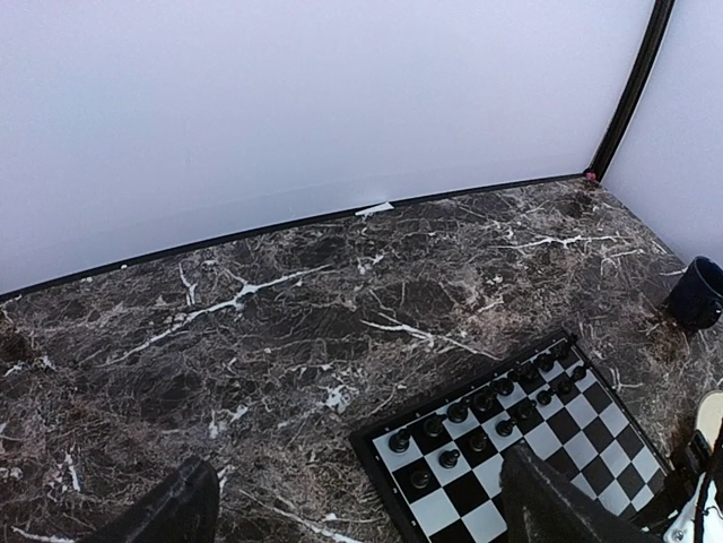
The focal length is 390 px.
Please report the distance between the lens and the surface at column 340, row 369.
About 37.2 cm.
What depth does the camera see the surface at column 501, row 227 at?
55.4 cm, roughly.
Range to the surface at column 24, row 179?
It's roughly 32.1 cm from the lens.
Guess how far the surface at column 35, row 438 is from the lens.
It's 26.9 cm away.
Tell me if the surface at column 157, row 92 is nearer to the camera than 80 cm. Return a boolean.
true
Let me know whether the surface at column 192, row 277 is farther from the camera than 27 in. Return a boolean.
false
